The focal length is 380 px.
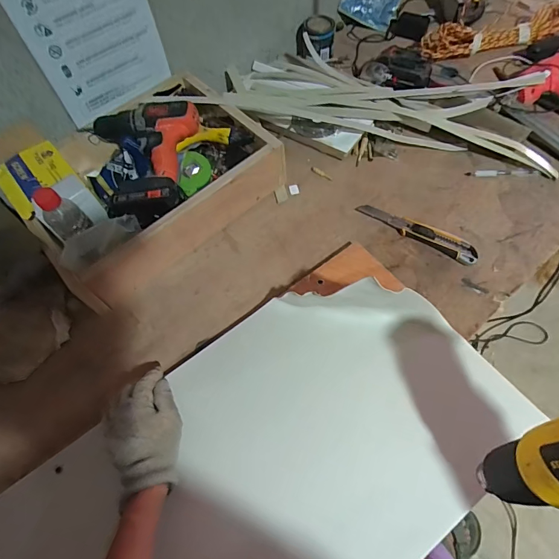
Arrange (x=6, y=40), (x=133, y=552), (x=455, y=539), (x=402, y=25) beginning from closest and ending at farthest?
(x=133, y=552) < (x=6, y=40) < (x=402, y=25) < (x=455, y=539)

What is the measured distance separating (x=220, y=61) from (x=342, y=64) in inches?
11.19

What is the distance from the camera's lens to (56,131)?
66.9 centimetres

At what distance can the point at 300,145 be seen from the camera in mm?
742

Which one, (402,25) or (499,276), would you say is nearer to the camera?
(499,276)

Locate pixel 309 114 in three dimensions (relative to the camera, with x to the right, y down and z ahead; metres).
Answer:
(0.060, -0.325, 0.745)

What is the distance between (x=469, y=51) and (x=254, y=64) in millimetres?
461

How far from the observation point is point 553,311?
130.7 centimetres

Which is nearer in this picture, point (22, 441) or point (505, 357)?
point (22, 441)

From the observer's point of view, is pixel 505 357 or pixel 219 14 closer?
pixel 219 14

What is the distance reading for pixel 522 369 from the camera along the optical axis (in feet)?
4.321

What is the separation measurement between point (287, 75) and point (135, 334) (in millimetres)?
636

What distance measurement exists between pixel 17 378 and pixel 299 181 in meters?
0.568

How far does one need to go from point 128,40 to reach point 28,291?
44.6 centimetres

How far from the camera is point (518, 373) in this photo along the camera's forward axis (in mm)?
1319

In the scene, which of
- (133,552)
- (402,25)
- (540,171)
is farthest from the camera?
(402,25)

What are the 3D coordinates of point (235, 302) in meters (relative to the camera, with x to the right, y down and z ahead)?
(-0.072, 0.037, 0.619)

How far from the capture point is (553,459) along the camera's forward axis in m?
0.325

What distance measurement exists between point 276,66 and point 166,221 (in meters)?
0.489

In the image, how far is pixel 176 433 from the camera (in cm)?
47.6

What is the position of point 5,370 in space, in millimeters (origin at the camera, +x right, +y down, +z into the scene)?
(-413, 137, 570)

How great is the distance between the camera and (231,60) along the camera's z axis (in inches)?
30.62

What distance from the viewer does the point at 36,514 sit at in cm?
46.6
